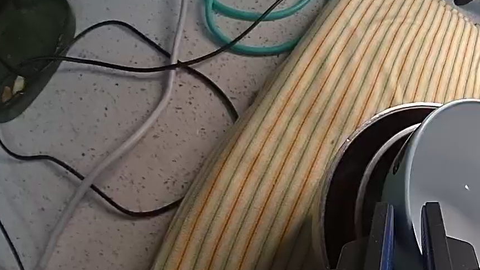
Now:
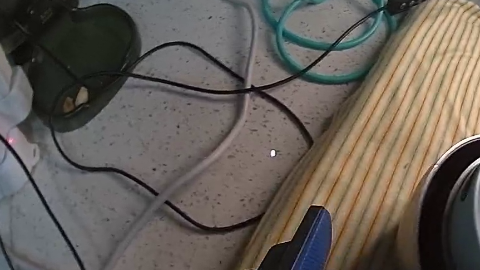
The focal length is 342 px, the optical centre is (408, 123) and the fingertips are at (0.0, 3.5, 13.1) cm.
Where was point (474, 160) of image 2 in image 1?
[398, 131]
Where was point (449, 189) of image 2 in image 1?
[366, 164]
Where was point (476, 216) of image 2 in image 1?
[408, 194]
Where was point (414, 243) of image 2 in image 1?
[321, 228]
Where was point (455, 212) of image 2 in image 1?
[385, 188]
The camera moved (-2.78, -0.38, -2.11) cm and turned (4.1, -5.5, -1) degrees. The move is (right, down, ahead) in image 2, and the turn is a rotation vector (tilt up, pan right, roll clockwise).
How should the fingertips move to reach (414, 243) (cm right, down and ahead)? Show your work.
In image 1: (321, 228)
Lens distortion: too large to triangulate
Depth by eye ≈ 15.6 cm
Right of the camera ≈ 0.3 cm
Down from the camera ≈ 5.7 cm
Offset = (right, down, depth) - fingertips = (0.3, 5.7, 15.6) - (0.0, 3.5, 13.1) = (0.3, 2.2, 2.5) cm
Between the fingers? no
